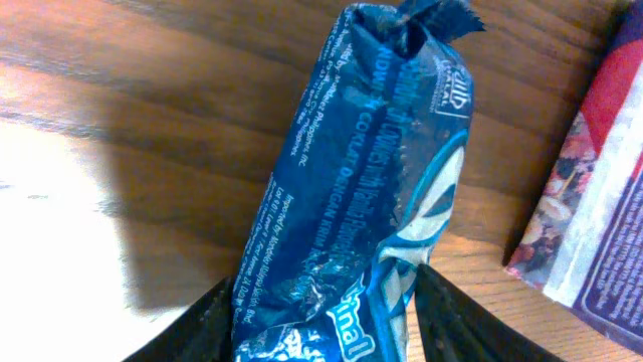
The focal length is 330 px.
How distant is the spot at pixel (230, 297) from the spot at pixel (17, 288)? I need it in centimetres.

5.1cm

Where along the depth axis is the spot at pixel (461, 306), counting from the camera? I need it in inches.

2.7in

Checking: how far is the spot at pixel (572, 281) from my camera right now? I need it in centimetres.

11.2cm

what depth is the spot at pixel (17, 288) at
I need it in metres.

0.078m

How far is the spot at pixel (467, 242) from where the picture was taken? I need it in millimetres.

129mm

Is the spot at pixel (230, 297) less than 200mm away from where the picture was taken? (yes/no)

yes

